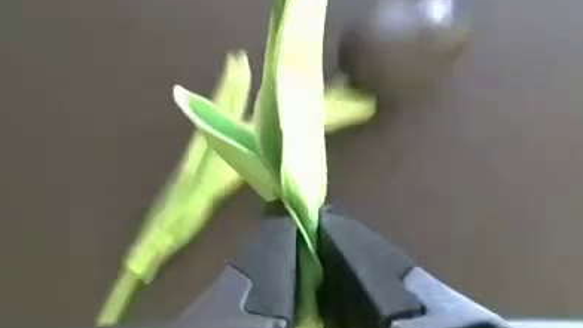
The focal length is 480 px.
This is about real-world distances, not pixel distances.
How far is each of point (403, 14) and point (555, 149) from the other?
82mm

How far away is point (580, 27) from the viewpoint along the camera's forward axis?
200 mm

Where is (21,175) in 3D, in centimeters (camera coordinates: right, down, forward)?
(-11.1, 0.5, 19.2)

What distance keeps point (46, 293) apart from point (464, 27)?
0.199 m

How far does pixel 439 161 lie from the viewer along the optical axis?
19.4cm

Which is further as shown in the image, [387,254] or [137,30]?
[137,30]

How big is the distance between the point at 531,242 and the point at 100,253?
167 millimetres

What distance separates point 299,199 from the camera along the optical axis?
10.3 cm

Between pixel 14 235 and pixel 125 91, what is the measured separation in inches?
2.87

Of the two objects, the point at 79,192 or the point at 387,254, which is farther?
the point at 79,192

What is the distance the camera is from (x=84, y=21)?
0.659ft

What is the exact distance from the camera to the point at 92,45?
199 millimetres

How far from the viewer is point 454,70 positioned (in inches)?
7.80

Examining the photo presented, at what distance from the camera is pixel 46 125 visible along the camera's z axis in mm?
195

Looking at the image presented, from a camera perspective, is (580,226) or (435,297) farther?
(580,226)

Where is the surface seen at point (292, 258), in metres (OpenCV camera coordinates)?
(0.000, 0.015, 0.079)

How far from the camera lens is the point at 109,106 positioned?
19.6 centimetres

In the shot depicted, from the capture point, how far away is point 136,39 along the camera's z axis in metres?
0.200

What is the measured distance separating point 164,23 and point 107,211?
3.23 inches

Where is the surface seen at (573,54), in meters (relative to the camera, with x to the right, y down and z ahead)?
(0.114, -0.045, 0.198)

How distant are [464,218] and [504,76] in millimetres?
60
